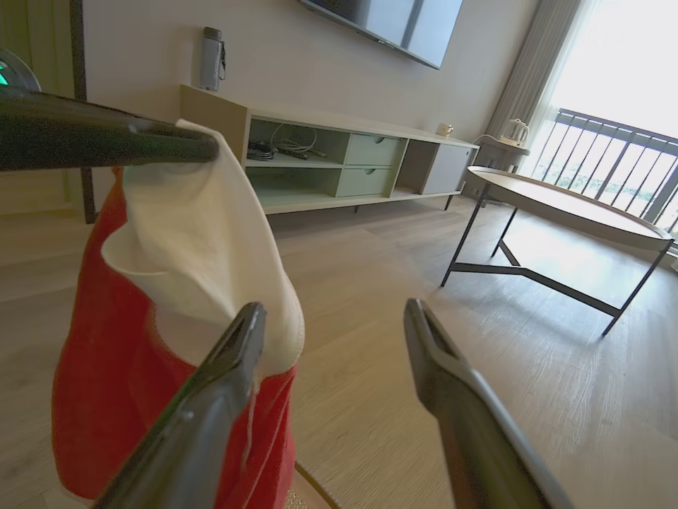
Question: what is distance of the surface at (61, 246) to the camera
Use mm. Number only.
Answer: 1091

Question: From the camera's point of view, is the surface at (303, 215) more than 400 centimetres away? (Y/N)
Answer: N

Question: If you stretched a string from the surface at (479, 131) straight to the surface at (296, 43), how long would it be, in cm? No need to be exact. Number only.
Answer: 229

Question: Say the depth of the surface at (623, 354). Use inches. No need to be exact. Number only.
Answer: 53

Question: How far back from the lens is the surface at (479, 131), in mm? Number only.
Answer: 3265

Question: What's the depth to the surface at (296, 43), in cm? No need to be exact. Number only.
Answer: 153

